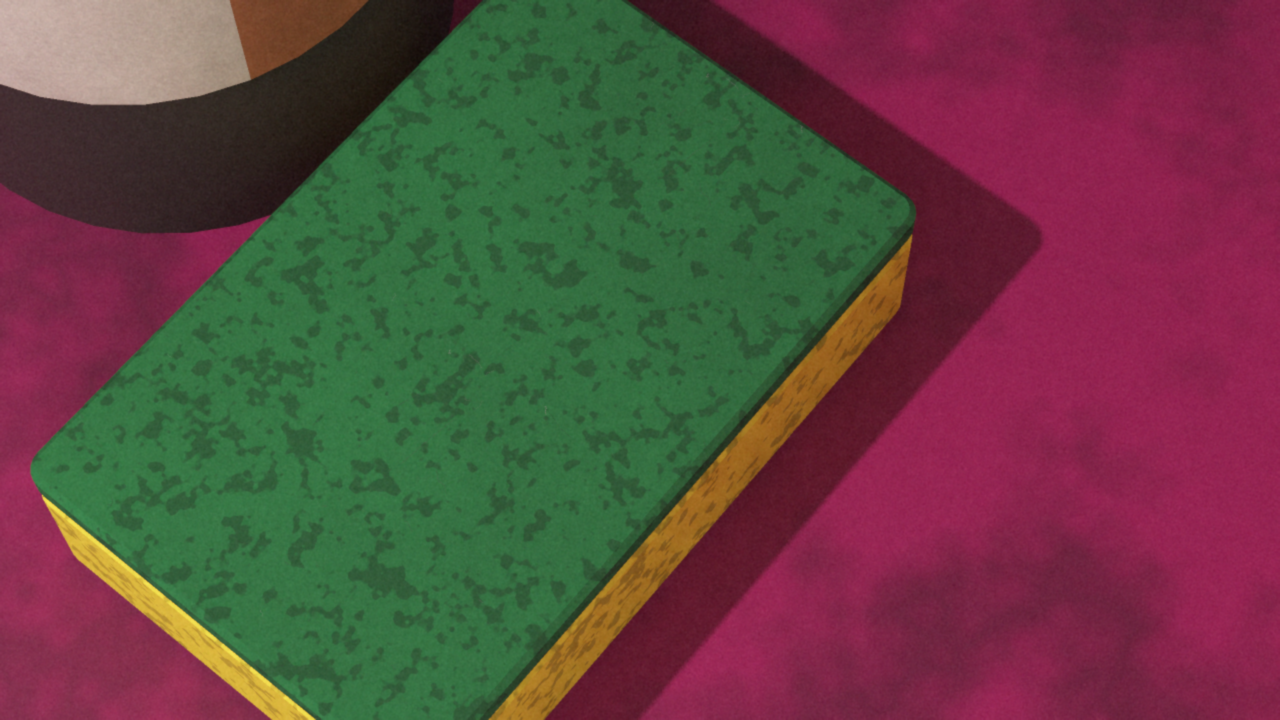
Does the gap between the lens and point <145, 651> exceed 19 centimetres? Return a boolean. True
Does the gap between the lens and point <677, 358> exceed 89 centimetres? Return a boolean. False
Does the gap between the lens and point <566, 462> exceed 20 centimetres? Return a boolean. True
